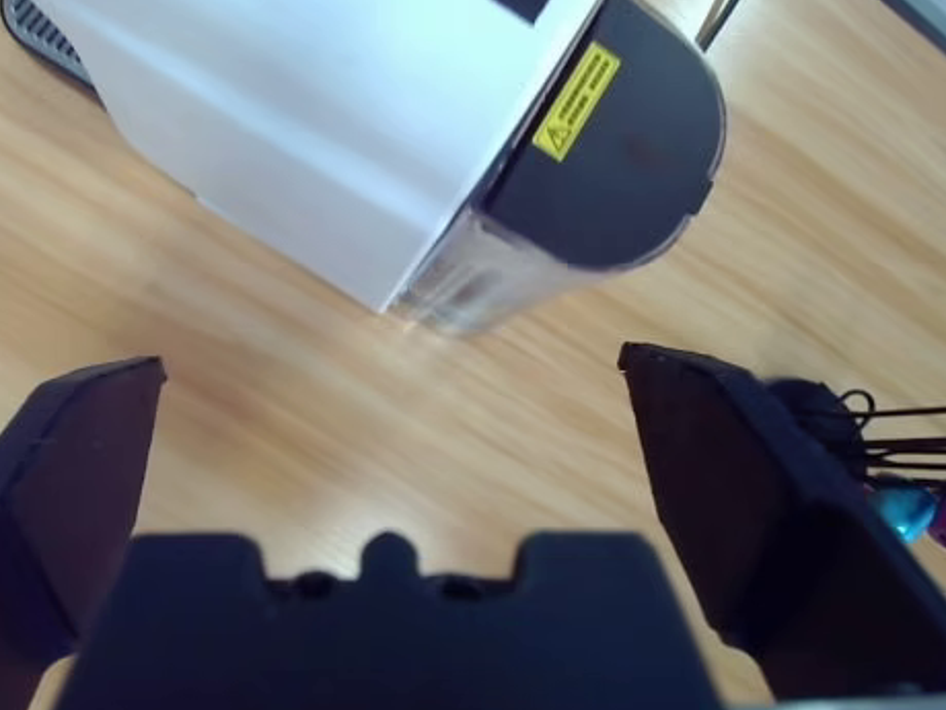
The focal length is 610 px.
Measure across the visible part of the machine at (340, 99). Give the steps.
Real size ≈ 27.1 cm
Endpoints: (99, 99), (720, 99)
Size in the image = 720 - 99 = 621 px
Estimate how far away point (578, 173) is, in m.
0.21
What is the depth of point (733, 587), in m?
0.09
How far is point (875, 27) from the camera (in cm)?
45.0
